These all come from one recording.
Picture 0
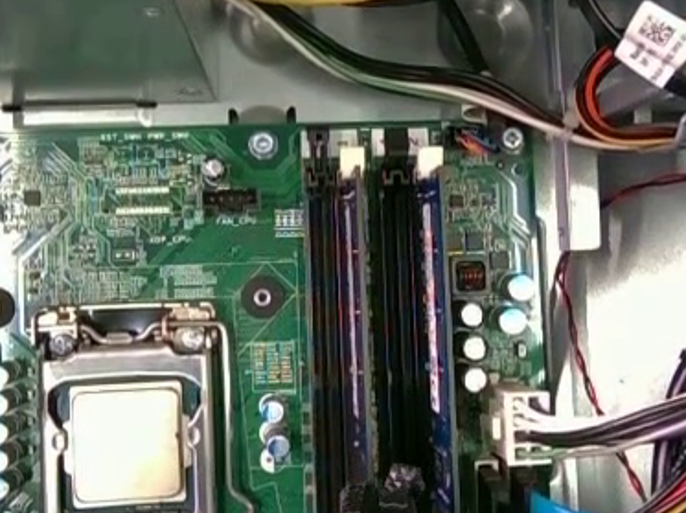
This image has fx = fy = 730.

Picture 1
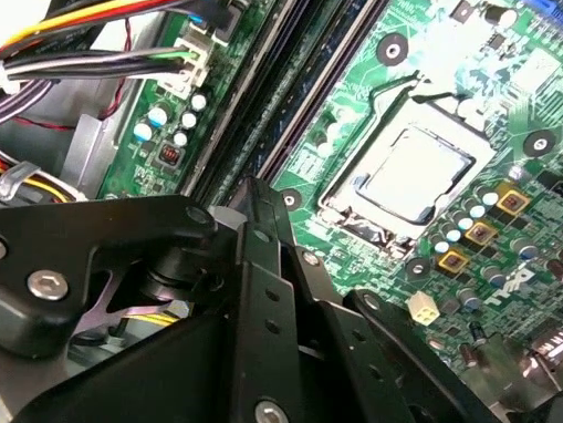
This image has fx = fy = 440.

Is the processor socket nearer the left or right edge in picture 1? right
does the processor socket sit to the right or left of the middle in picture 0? left
